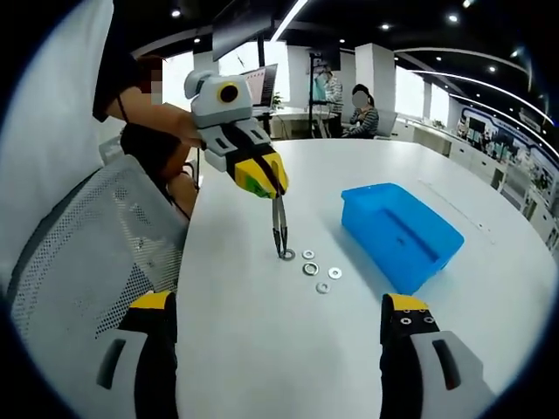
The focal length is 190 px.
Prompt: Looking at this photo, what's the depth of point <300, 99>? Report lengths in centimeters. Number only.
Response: 376.5

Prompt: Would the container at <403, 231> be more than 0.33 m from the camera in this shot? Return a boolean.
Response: false

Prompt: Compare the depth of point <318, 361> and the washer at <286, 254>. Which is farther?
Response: washer at <286, 254>

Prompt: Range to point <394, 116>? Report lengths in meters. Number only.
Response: 1.774

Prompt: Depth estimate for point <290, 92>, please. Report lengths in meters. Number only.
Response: 3.668

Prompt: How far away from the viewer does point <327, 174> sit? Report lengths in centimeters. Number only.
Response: 43.0

